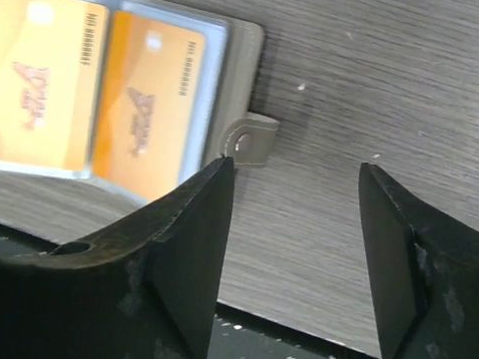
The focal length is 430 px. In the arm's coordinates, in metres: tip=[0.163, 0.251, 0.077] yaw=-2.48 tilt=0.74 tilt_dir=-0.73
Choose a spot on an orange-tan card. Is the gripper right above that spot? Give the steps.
Orange-tan card: at (38, 50)
Where the gripper would land: (316, 138)
Offset right in the picture ~ -0.125 m
Offset up in the picture ~ 0.043 m
Picture right, in the arm's axes = (cos(yaw), sin(yaw)) = (cos(-2.48), sin(-2.48)) = (-0.789, -0.614)
Picture up, in the arm's axes = (-sin(yaw), cos(yaw)) = (0.614, -0.789)
Move = offset right * picture right + offset up * picture up = -0.125 * (-0.789, -0.614) + 0.043 * (0.614, -0.789) = (0.125, 0.043) m
Target = tip + move = (0.163, 0.251) + (0.125, 0.043) = (0.288, 0.294) m
Length of the move = sqrt(0.125**2 + 0.043**2) = 0.132 m
Lined up (within 0.02 m)? 0.132 >= 0.02, so no
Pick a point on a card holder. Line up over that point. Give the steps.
Card holder: at (117, 123)
Where the gripper would land: (316, 138)
Offset right in the picture ~ -0.096 m
Offset up in the picture ~ 0.008 m
Picture right, in the arm's axes = (cos(yaw), sin(yaw)) = (cos(-2.48), sin(-2.48)) = (-0.789, -0.614)
Picture up, in the arm's axes = (-sin(yaw), cos(yaw)) = (0.614, -0.789)
Move = offset right * picture right + offset up * picture up = -0.096 * (-0.789, -0.614) + 0.008 * (0.614, -0.789) = (0.081, 0.053) m
Target = tip + move = (0.163, 0.251) + (0.081, 0.053) = (0.244, 0.304) m
Length of the move = sqrt(0.081**2 + 0.053**2) = 0.097 m
Already lined up (within 0.02 m)? 0.097 >= 0.02, so no
